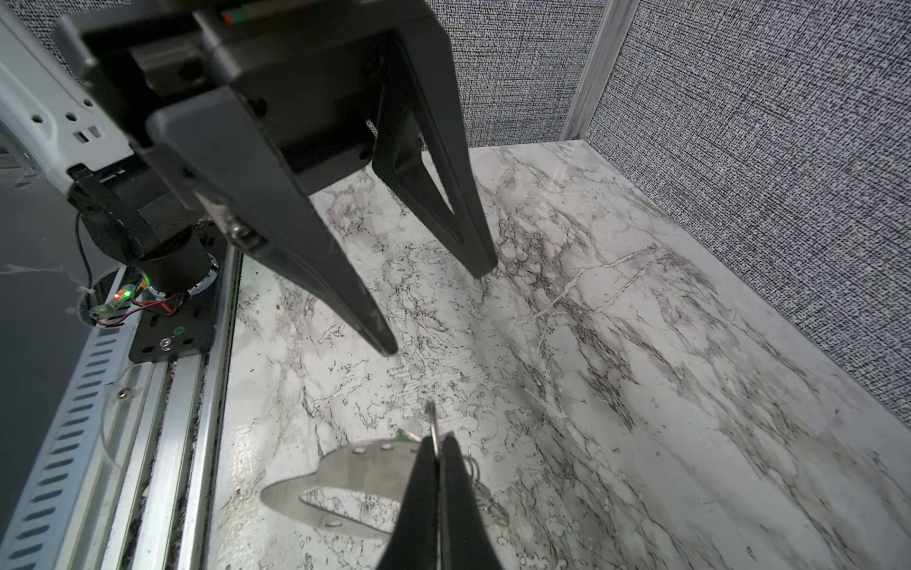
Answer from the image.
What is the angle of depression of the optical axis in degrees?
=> 49
